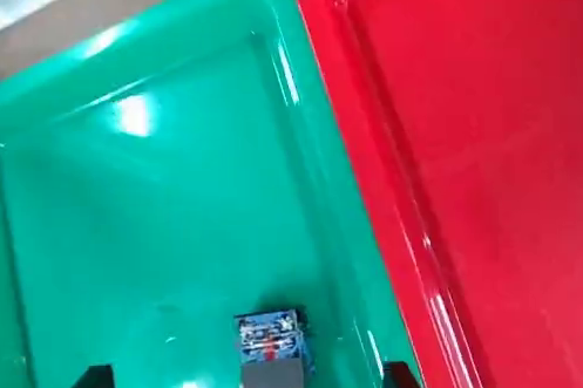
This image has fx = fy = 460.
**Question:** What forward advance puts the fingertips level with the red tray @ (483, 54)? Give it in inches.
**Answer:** approx. 4.0 inches

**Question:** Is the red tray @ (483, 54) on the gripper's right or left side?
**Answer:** right

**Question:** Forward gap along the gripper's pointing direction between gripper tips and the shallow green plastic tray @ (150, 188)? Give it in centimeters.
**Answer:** approx. 13.7 centimeters

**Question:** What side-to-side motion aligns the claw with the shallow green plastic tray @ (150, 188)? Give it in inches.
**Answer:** left 2.9 inches

